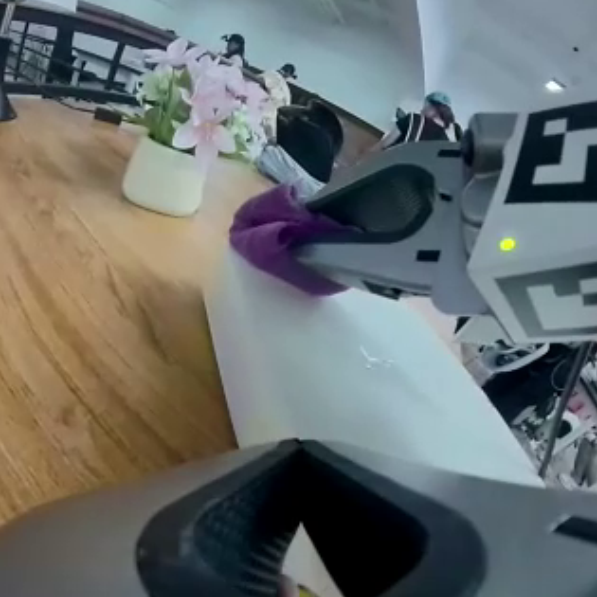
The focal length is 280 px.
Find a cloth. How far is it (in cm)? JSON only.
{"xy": [271, 224], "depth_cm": 18.6}
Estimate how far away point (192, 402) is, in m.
0.173
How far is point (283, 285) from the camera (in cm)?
19.8
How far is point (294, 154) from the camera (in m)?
0.859
